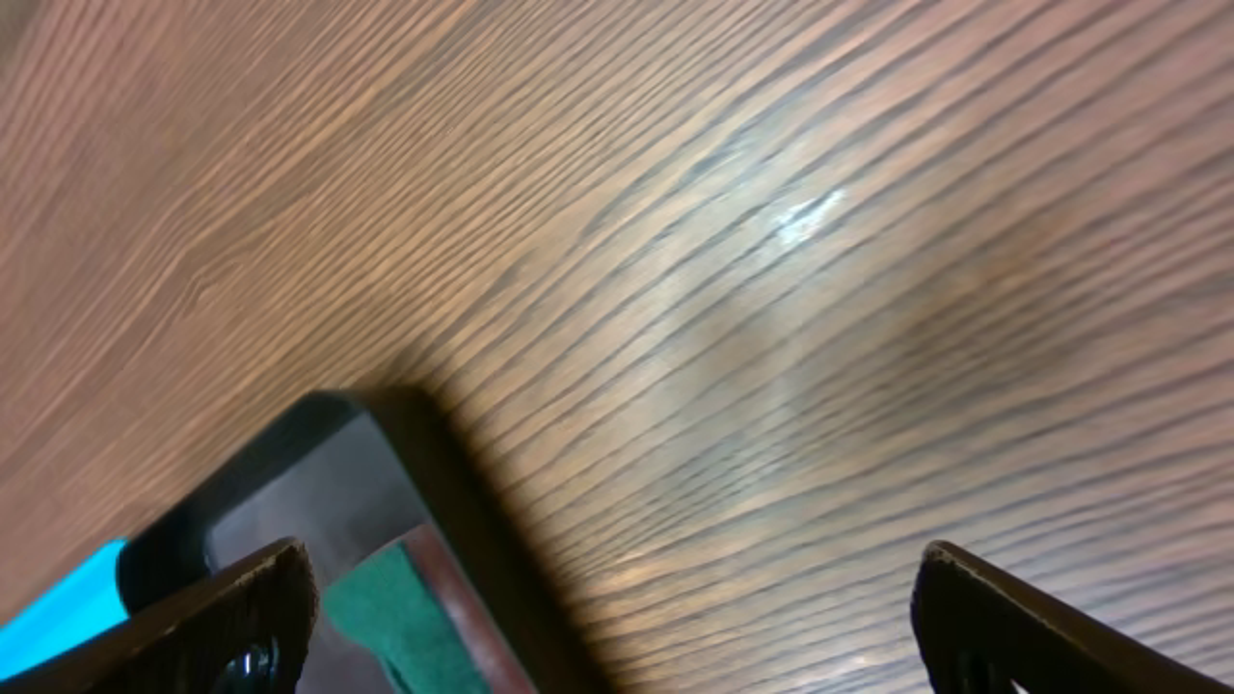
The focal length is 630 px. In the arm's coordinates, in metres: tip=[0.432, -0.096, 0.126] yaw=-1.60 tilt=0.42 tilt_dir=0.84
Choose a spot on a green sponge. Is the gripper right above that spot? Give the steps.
Green sponge: at (382, 610)
Spot straight below the gripper: (734, 388)
Error right in the picture: about -0.130 m
Error up in the picture: about -0.094 m
Picture right, in the arm's axes = (cos(yaw), sin(yaw)) = (cos(-1.60), sin(-1.60)) = (-0.029, -1.000)
Picture up, in the arm's axes = (-sin(yaw), cos(yaw)) = (1.000, -0.029)
Move = error right * picture right + error up * picture up = -0.130 * (-0.029, -1.000) + (-0.094) * (1.000, -0.029) = (-0.090, 0.133) m
Goal = tip + move = (0.432, -0.096) + (-0.090, 0.133) = (0.342, 0.037) m
Length of the move = sqrt((-0.090)^2 + 0.133^2) = 0.161 m
Lined up (within 0.02 m)? 0.161 >= 0.02, so no
